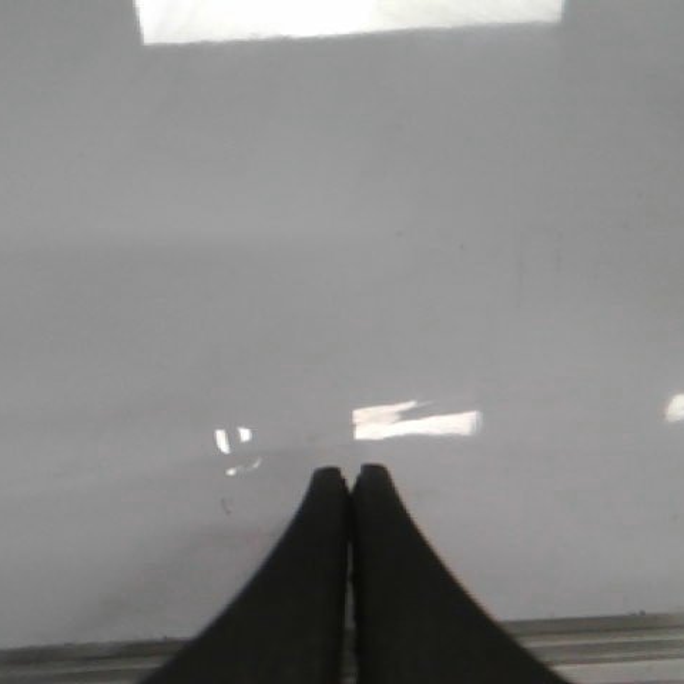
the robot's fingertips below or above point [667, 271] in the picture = below
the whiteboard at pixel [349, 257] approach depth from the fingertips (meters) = 0.05
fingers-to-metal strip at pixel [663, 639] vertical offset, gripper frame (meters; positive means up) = -0.04
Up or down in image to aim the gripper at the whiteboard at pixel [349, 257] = up
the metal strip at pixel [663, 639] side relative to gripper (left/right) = right
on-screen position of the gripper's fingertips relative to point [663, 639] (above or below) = above
